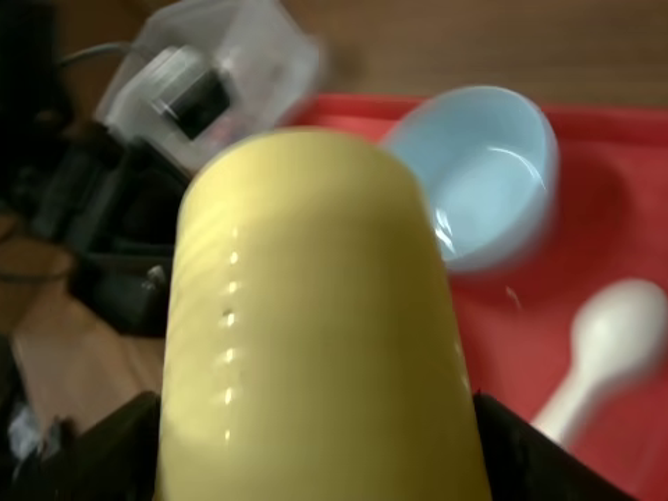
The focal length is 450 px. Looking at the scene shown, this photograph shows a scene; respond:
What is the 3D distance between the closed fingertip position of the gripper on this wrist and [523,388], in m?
0.187

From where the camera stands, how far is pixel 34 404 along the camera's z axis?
64.0cm

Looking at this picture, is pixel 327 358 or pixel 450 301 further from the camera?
pixel 450 301

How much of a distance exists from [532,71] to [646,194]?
0.128 metres

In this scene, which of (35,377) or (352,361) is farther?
(35,377)

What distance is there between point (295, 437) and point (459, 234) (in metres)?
0.255

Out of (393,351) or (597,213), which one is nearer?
(393,351)

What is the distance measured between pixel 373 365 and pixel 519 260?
0.223 metres

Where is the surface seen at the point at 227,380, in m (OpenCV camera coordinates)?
(-0.018, 0.022, 0.075)

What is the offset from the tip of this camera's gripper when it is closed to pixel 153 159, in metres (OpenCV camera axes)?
(-0.085, -0.080, 0.125)

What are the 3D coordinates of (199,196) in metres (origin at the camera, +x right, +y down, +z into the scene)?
(-0.030, -0.012, 0.101)

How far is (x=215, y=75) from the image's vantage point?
0.257 m

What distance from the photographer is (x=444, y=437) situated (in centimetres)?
7.6

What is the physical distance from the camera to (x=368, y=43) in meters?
0.460

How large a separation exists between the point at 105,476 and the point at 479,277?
25.1 cm

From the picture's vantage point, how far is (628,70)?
281 mm

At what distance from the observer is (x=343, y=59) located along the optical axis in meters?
0.479

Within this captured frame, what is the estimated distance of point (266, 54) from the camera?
1.491 ft

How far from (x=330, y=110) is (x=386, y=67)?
6.6 cm

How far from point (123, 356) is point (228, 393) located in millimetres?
523

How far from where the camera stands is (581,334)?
0.229 metres

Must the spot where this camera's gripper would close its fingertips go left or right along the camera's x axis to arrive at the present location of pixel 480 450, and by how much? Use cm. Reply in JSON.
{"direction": "right", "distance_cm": 3.1}

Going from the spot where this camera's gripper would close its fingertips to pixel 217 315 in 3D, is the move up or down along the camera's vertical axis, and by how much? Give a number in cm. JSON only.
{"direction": "up", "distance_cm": 2.3}

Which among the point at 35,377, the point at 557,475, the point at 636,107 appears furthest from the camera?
the point at 35,377

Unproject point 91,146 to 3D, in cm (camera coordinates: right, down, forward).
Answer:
(-12.1, -5.2, 21.9)

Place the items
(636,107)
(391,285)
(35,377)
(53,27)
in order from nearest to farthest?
1. (391,285)
2. (53,27)
3. (636,107)
4. (35,377)

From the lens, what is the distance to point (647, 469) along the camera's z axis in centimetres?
20.1
